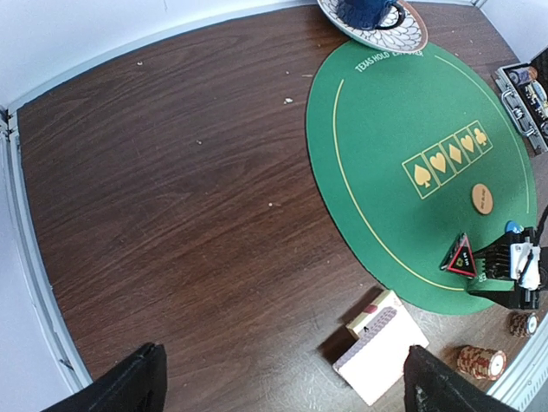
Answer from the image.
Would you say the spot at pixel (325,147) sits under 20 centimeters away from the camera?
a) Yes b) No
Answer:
b
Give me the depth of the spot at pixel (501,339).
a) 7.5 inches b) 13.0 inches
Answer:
b
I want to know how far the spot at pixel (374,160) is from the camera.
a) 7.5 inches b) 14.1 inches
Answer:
b
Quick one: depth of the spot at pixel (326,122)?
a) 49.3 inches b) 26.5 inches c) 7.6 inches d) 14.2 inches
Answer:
d
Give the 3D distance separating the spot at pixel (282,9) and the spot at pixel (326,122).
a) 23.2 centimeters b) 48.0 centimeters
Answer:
a
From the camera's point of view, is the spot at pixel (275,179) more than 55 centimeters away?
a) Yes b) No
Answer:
b
